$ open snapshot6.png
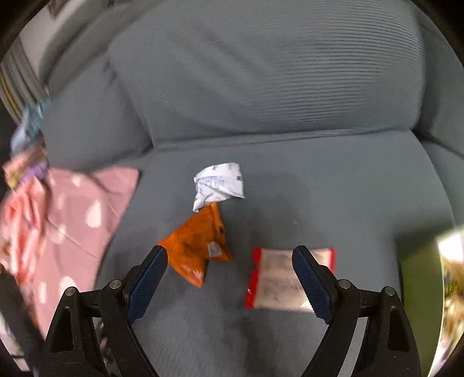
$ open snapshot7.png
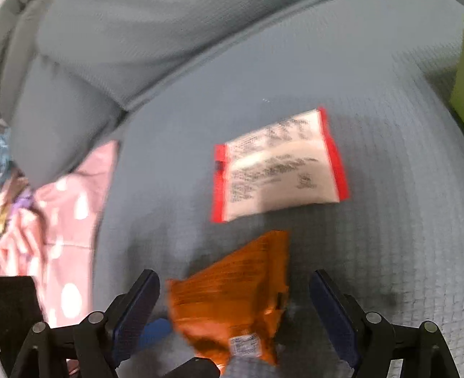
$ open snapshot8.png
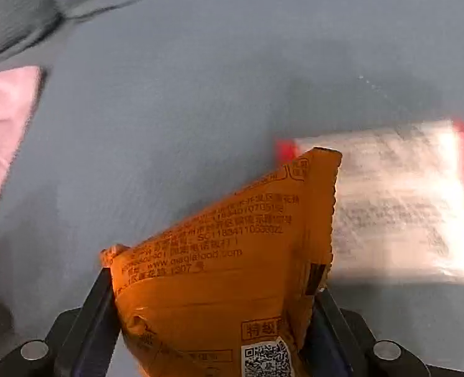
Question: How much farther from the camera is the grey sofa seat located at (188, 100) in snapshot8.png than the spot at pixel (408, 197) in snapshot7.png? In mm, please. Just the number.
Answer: 164

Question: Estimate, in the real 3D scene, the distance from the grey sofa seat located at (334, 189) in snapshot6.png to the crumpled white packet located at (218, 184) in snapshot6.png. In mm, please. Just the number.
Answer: 173

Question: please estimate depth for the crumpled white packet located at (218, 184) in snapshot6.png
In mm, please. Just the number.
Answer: 245

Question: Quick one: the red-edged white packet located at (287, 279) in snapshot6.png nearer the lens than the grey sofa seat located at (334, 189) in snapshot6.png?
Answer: yes

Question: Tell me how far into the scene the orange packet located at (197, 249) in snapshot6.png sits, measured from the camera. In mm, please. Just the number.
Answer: 197

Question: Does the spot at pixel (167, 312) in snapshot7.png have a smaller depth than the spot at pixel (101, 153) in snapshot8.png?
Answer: yes

